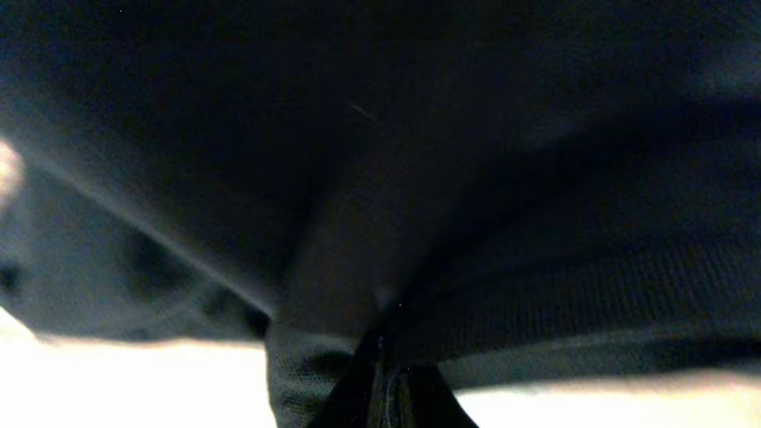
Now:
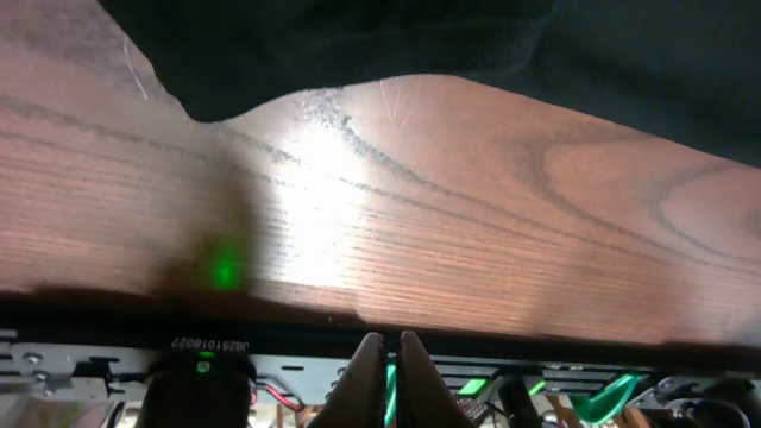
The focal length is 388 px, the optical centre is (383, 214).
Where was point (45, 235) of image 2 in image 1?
out of view
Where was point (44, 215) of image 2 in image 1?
out of view
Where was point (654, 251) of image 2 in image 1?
out of view
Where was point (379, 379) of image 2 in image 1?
on the gripper
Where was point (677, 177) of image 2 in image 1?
out of view
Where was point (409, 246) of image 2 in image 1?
out of view
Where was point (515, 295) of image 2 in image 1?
out of view
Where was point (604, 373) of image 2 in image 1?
out of view
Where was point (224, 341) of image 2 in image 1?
out of view
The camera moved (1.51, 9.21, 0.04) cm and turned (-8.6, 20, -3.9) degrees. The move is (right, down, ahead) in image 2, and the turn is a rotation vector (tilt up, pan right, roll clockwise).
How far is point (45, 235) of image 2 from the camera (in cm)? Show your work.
Match in image 1: out of view, so can't triangulate
Depth by eye ≈ 19.7 cm
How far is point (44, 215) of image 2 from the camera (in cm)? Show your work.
Match in image 1: out of view, so can't triangulate
Depth by eye ≈ 18.8 cm
